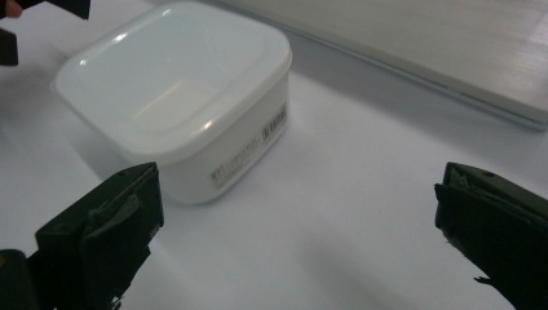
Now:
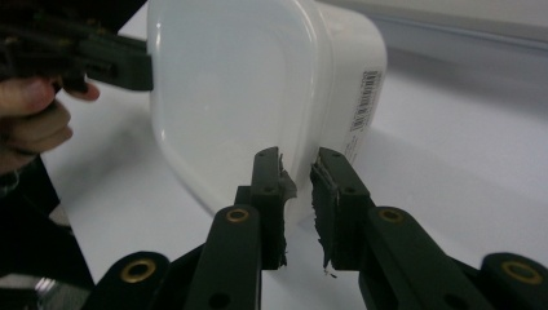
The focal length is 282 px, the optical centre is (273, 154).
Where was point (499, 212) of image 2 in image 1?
[371, 184]
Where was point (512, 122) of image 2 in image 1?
[388, 125]
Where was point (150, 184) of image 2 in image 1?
[61, 139]
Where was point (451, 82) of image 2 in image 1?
[353, 93]
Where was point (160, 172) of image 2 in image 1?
[77, 130]
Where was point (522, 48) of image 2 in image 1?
[401, 79]
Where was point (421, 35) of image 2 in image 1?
[338, 58]
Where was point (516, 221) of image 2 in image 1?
[381, 191]
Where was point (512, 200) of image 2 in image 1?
[381, 177]
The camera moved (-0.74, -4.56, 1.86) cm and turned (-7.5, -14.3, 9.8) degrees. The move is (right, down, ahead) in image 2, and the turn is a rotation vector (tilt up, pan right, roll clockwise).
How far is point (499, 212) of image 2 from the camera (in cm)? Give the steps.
Same point in image 1: (371, 184)
Lens distortion: small
With the camera's turn undone = (371, 184) rotated by (7.5, 14.3, -9.8) degrees = (460, 123)
Parallax in y = 123 - 212 = -89 px
Pixels from centre = 123 - 154 = -31 px
Depth = (focal length × move down - pixels from centre × move ahead) / parallax = (282 × (-4.56) - (-31) × 1.86) / (-89) = (-1285.92 - (-57.66)) / (-89) = -1228.26 / (-89) = 13.8 cm
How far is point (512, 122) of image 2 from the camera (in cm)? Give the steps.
Same point in image 1: (388, 125)
Lens distortion: small
With the camera's turn undone = (388, 125) rotated by (7.5, 14.3, -9.8) degrees = (475, 50)
Parallax in y = 50 - 122 = -72 px
Pixels from centre = 50 - 154 = -104 px
Depth = (focal length × move down - pixels from centre × move ahead) / parallax = (282 × (-4.56) - (-104) × 1.86) / (-72) = (-1285.92 - (-193.44)) / (-72) = -1092.48 / (-72) = 15.2 cm
